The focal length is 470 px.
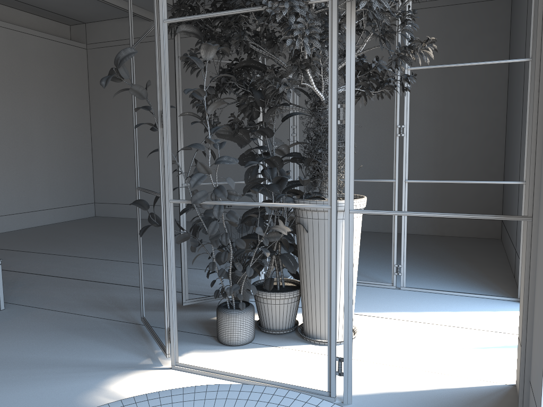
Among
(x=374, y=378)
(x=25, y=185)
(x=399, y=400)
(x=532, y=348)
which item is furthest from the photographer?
(x=25, y=185)

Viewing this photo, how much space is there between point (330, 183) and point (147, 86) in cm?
155

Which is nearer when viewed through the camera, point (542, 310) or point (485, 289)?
point (542, 310)

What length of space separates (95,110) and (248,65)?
780 cm

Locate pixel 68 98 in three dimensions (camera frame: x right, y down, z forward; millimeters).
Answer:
(-4351, -2241, 10061)

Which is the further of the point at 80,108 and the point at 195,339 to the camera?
the point at 80,108

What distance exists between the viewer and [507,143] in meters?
7.11

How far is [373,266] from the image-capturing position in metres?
5.92

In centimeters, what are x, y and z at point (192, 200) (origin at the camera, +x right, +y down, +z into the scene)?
(-49, -2, 291)

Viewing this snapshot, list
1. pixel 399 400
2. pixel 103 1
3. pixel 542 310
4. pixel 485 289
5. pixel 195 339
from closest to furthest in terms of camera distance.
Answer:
pixel 542 310 < pixel 399 400 < pixel 195 339 < pixel 485 289 < pixel 103 1

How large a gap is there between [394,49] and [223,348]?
6.30 m

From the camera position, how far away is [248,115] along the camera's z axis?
13.2 ft

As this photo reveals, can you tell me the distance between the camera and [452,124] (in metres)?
7.74

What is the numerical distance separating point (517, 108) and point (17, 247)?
24.3 feet

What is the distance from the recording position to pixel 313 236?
3441mm

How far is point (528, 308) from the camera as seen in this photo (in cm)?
228

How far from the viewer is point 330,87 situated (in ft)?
8.37

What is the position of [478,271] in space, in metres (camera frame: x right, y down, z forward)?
(2.47, 0.81, 5.61)

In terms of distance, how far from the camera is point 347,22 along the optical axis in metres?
2.47

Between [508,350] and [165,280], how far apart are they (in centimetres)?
249

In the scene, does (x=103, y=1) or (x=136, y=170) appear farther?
(x=103, y=1)

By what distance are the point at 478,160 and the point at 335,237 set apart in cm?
592

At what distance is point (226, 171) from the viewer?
9457 millimetres
